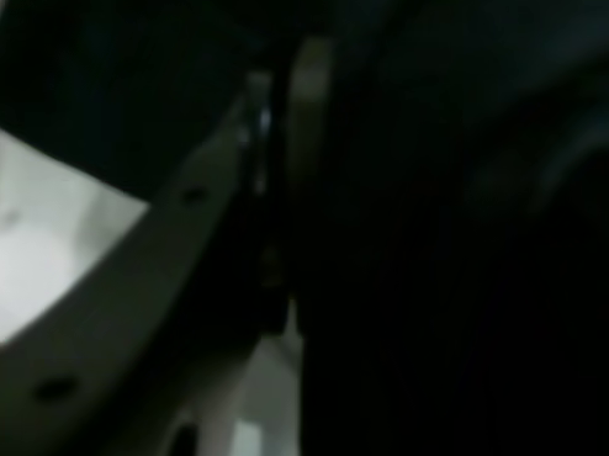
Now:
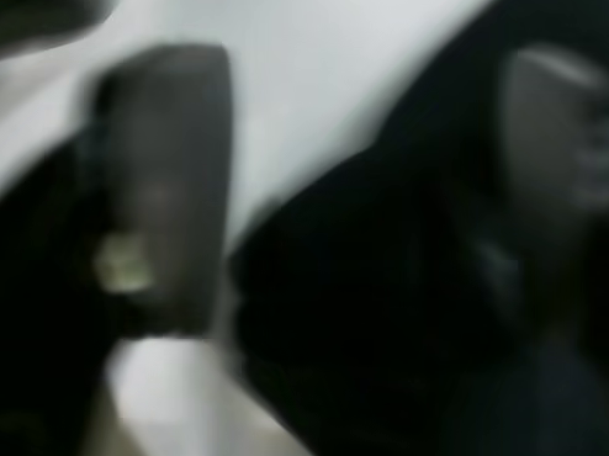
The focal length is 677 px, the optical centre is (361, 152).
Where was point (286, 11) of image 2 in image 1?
out of view
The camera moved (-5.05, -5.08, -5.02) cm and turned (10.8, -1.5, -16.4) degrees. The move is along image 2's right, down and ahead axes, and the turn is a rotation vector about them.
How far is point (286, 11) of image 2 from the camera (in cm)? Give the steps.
In image 1: out of view, so can't triangulate
Estimated depth ≈ 28.7 cm
